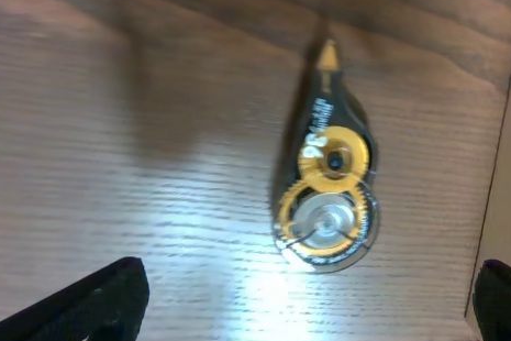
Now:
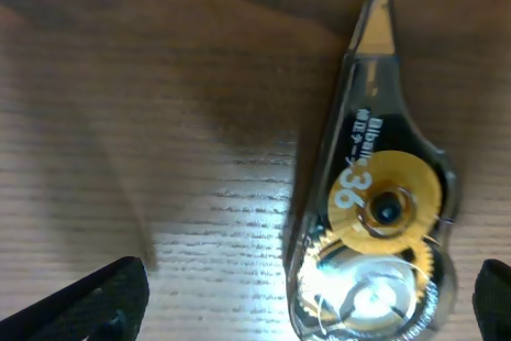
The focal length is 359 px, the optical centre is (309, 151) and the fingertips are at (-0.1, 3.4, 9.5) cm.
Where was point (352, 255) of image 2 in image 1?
[314, 195]
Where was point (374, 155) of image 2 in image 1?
[327, 127]
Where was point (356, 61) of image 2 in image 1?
[317, 73]
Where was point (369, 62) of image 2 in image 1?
[324, 73]
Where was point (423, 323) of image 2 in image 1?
[358, 242]
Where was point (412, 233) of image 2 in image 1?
[351, 179]
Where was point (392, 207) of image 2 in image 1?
[338, 160]
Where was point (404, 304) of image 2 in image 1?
[347, 228]
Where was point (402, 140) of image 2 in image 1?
[344, 119]
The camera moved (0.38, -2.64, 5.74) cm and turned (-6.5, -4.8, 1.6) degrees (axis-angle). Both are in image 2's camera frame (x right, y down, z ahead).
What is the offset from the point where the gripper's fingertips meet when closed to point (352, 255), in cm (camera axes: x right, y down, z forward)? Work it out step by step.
Match in image 1: (314, 195)
Lens distortion: small
With the camera's turn undone = (314, 195) rotated by (6.5, 4.8, -1.6) degrees = (345, 154)
Disparity in y = 154 - 255 = -101 px
Pixels from centre = 154 - 151 = 3 px
Depth = (focal length · move down - pixels from centre · move ahead) / disparity = (359 · (-2.64) - 3 · 5.74) / (-101) = (-947.76 - 17.22) / (-101) = -964.98 / (-101) = 9.6 cm
Right of the camera = (x - centre x) · depth / focal length = (352 - 309) · 9.6 / 359 = 1.1 cm
Down from the camera = (y - centre y) · depth / focal length = (255 - 151) · 9.6 / 359 = 2.8 cm
Offset = (right, down, depth) - fingertips = (1.1, 2.8, 9.6) - (-0.1, 3.4, 9.5) = (1.2, -0.6, 0.1) cm
Is that point where the fingertips would close? yes
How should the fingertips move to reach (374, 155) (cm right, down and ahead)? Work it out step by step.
Match in image 1: (327, 127)
Lens distortion: small
With the camera's turn undone = (327, 127) rotated by (6.5, 4.8, -1.6) degrees = (357, 84)
Disparity in y = 84 - 155 = -71 px
Pixels from centre = 84 - 151 = -67 px
Depth = (focal length · move down - pixels from centre · move ahead) / disparity = (359 · (-2.64) - (-67) · 5.74) / (-71) = (-947.76 - (-384.58)) / (-71) = -563.18 / (-71) = 7.9 cm
Right of the camera = (x - centre x) · depth / focal length = (374 - 309) · 7.9 / 359 = 1.4 cm
Down from the camera = (y - centre y) · depth / focal length = (155 - 151) · 7.9 / 359 = 0.1 cm
Offset = (right, down, depth) - fingertips = (1.4, 0.1, 7.9) - (-0.1, 3.4, 9.5) = (1.5, -3.3, -1.6) cm
Is that point where the fingertips would close? no
